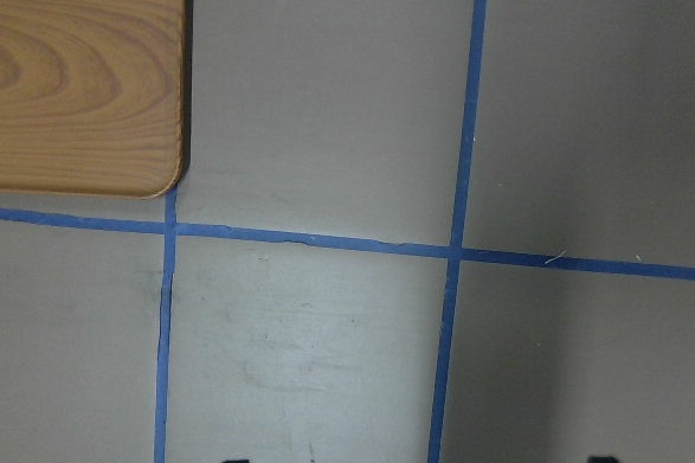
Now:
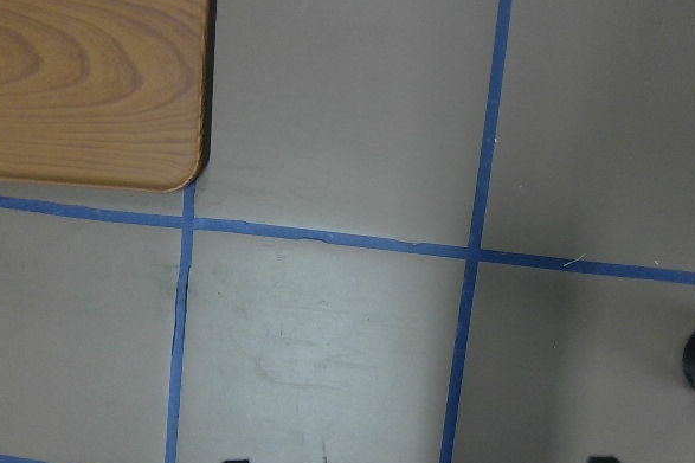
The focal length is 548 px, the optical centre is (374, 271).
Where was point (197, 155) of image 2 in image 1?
[177, 161]
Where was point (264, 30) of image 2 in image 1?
[241, 34]
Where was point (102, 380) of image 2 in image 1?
[88, 388]
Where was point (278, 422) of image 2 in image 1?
[265, 425]
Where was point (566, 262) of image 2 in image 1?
[547, 259]
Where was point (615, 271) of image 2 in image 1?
[597, 267]
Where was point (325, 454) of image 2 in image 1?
[312, 456]
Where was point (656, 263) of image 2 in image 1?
[638, 258]
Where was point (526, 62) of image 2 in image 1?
[502, 60]
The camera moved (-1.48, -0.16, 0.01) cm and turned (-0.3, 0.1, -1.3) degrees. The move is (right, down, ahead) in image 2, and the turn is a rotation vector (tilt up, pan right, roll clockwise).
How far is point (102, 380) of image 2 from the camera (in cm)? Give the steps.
In image 1: (88, 388)
Lens distortion: small
Corrected for the turn = (88, 388) rotated by (0.3, -0.1, 1.3) degrees = (85, 379)
Disparity in x = 85 − 102 = -17 px
Pixels from centre = 85 − 374 = -289 px
Depth = (focal length × move right − pixels from centre × move ahead) / disparity = (548 × (-1.48) − (-289) × 0.01) / (-17) = (-811.04 − (-2.89)) / (-17) = -808.15 / (-17) = 47.5 cm
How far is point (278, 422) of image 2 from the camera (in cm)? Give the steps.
In image 1: (265, 425)
Lens distortion: small
Corrected for the turn = (265, 425) rotated by (0.3, -0.1, 1.3) degrees = (261, 419)
Disparity in x = 261 − 278 = -17 px
Pixels from centre = 261 − 374 = -113 px
Depth = (focal length × move right − pixels from centre × move ahead) / disparity = (548 × (-1.48) − (-113) × 0.01) / (-17) = (-811.04 − (-1.13)) / (-17) = -809.91 / (-17) = 47.6 cm
